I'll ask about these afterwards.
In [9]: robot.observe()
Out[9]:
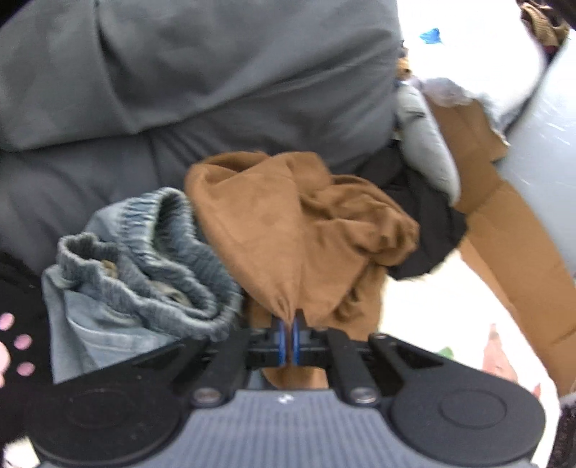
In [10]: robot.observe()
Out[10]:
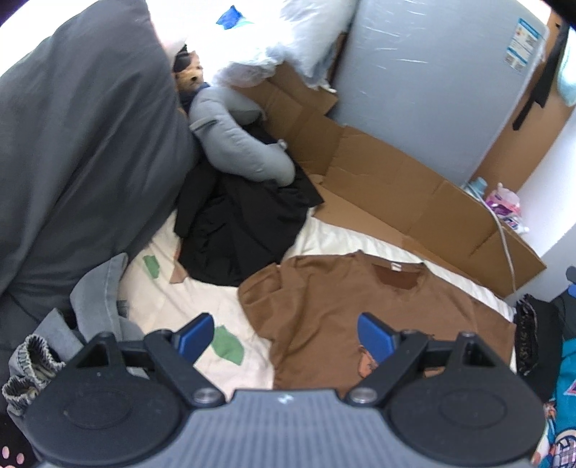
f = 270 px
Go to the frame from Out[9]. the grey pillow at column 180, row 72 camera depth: 6.7 inches
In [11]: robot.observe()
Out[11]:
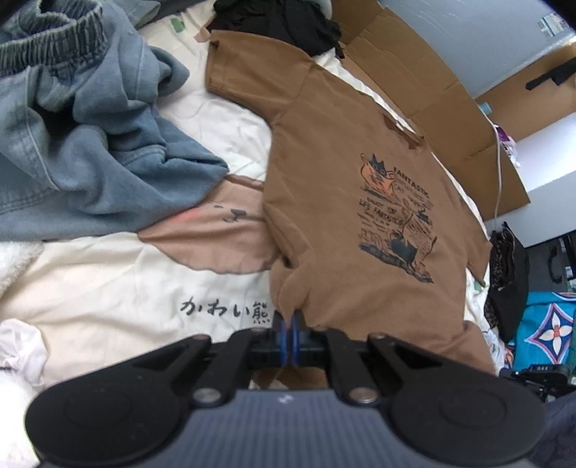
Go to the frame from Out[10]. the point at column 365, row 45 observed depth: 17.4 inches
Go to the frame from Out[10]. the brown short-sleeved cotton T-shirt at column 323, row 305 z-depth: 19.5 inches
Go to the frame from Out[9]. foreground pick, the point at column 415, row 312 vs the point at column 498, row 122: the point at column 415, row 312
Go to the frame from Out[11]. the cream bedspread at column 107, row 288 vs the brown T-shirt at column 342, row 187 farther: the brown T-shirt
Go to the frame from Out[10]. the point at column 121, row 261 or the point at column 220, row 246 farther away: the point at column 220, row 246
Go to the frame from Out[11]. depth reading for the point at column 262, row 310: 11.0 inches
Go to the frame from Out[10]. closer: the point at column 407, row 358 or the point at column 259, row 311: the point at column 407, row 358
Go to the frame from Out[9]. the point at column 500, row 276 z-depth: 23.1 inches
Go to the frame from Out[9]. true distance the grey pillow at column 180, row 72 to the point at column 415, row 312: 17.1 inches
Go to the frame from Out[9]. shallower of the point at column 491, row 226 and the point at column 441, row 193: the point at column 441, row 193
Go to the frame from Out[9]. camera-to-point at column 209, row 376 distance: 2.6 inches
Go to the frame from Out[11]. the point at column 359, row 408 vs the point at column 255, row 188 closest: the point at column 359, row 408
